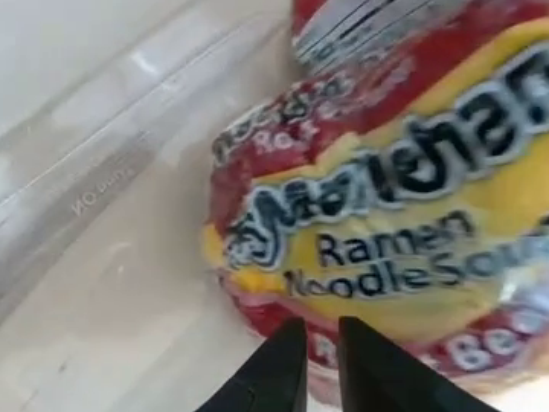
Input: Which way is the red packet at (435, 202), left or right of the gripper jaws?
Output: Hmm, right.
